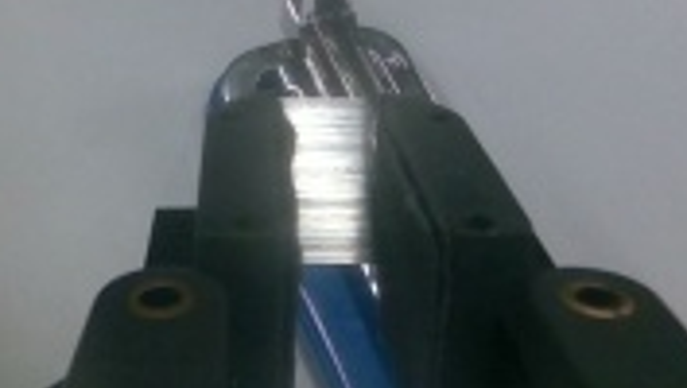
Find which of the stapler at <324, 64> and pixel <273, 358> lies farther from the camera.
The stapler at <324, 64>
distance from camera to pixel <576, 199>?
227 millimetres
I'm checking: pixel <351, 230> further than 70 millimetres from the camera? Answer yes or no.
Yes
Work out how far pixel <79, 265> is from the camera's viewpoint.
205 millimetres
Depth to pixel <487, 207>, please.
82 millimetres
